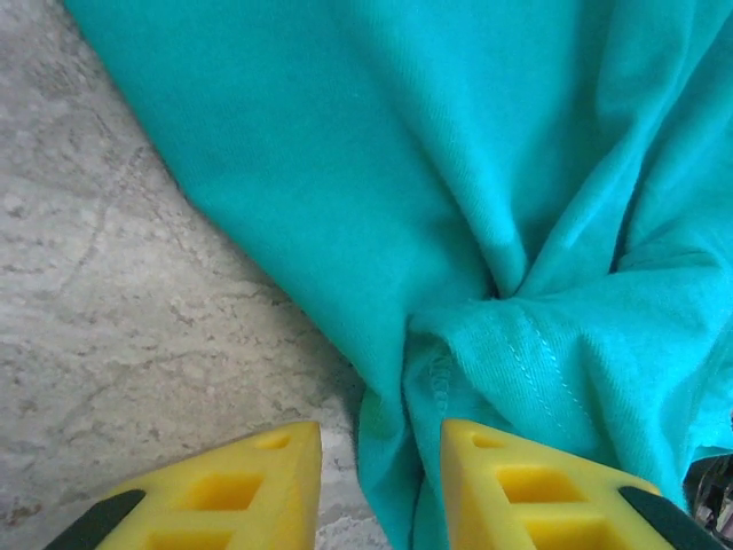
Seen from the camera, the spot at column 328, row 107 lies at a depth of 3 inches.
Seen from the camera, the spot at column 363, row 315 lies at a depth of 4 inches.
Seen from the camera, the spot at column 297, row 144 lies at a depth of 3 inches.
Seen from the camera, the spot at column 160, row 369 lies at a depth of 3 inches.
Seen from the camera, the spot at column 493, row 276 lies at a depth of 4 inches.
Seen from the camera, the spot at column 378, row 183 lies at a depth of 4 inches.
